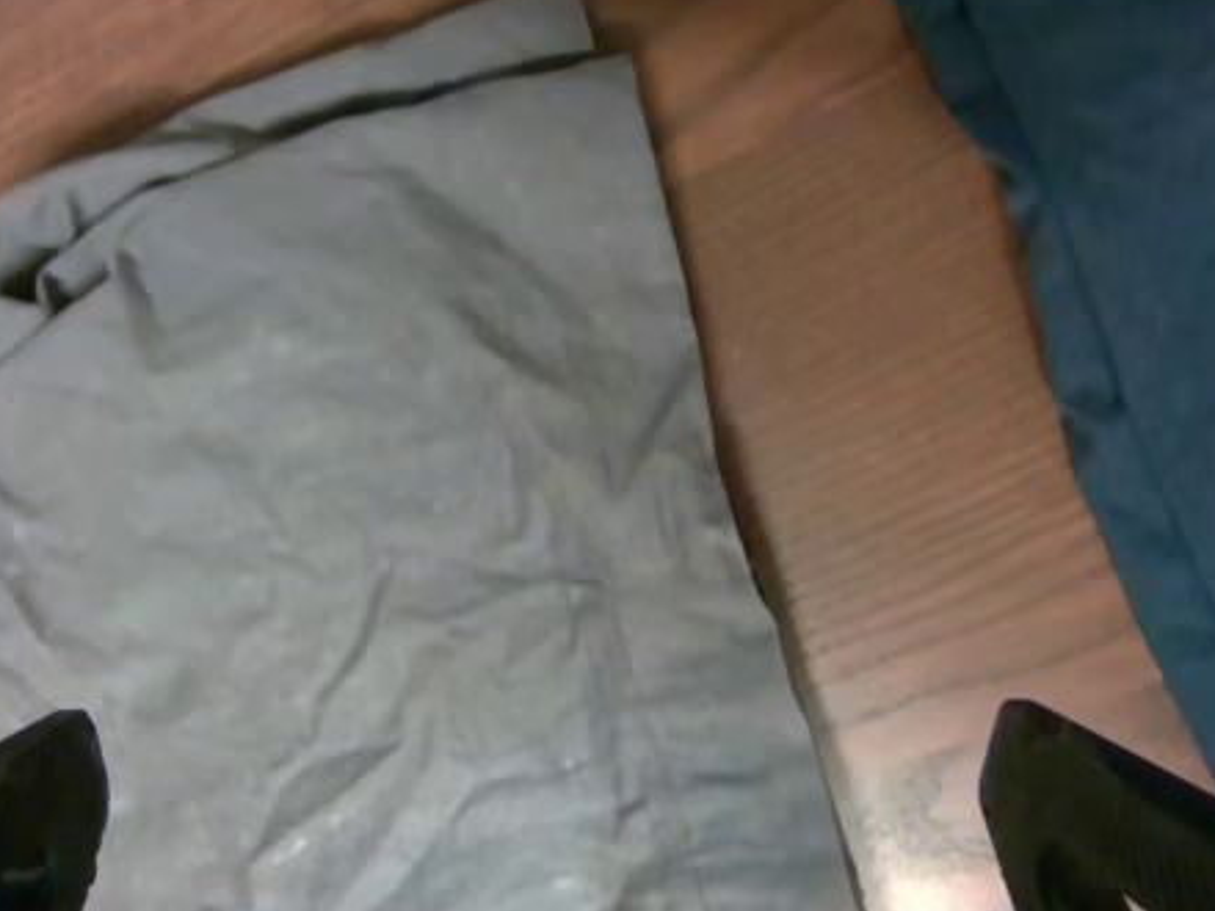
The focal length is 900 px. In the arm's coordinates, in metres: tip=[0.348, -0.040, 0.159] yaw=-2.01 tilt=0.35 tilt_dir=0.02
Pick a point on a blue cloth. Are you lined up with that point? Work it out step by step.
Blue cloth: at (1186, 98)
Spot straight below the gripper: (633, 507)
Error right in the picture ≈ 0.132 m
Error up in the picture ≈ 0.107 m
Picture right, in the arm's axes = (cos(yaw), sin(yaw)) = (cos(-2.01), sin(-2.01)) = (-0.425, -0.905)
Picture up, in the arm's axes = (-sin(yaw), cos(yaw)) = (0.905, -0.425)
Move = error right × picture right + error up × picture up = 0.132 × (-0.425, -0.905) + 0.107 × (0.905, -0.425) = (0.041, -0.165) m
New position = tip + move = (0.348, -0.040) + (0.041, -0.165) = (0.389, -0.205) m
Length of the move = √(0.041² + (-0.165)²) = 0.170 m
Lined up (within 0.02 m)? 0.170 ≥ 0.02, so no
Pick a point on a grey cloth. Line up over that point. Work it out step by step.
Grey cloth: at (258, 487)
Spot straight below the gripper: (633, 507)
Error right in the picture ≈ -0.117 m
Error up in the picture ≈ 0.002 m
Picture right, in the arm's axes = (cos(yaw), sin(yaw)) = (cos(-2.01), sin(-2.01)) = (-0.425, -0.905)
Picture up, in the arm's axes = (-sin(yaw), cos(yaw)) = (0.905, -0.425)
Move = error right × picture right + error up × picture up = -0.117 × (-0.425, -0.905) + 0.002 × (0.905, -0.425) = (0.052, 0.105) m
New position = tip + move = (0.348, -0.040) + (0.052, 0.105) = (0.400, 0.065) m
Length of the move = √(0.052² + 0.105²) = 0.117 m
Lined up to begin with (within 0.02 m)? 0.117 ≥ 0.02, so no
